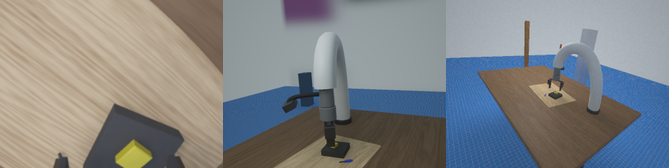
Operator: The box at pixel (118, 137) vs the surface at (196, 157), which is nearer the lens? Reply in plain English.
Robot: Looks like the box at pixel (118, 137).
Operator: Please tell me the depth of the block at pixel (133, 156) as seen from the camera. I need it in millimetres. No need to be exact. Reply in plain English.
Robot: 176 mm or so.
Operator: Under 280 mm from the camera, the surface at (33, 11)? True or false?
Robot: true
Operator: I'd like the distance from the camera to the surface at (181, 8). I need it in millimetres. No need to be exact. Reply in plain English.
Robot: That's 169 mm.
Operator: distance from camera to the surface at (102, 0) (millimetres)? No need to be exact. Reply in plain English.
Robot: Estimated at 164 mm.
